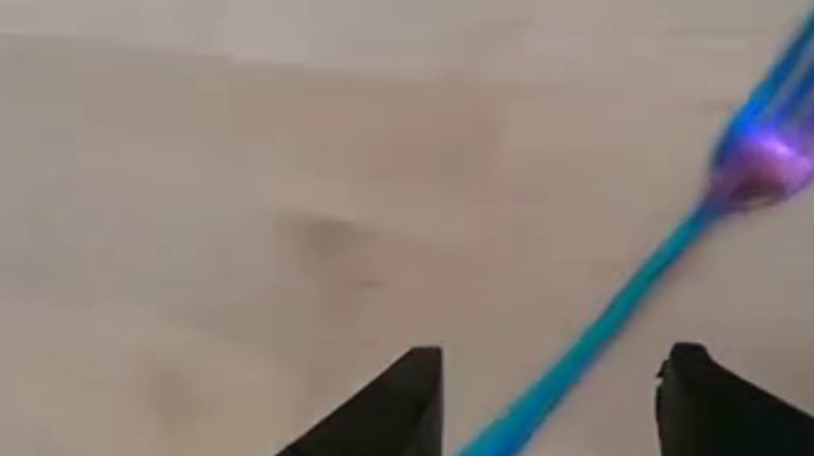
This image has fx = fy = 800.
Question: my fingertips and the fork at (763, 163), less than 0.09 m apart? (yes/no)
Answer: no

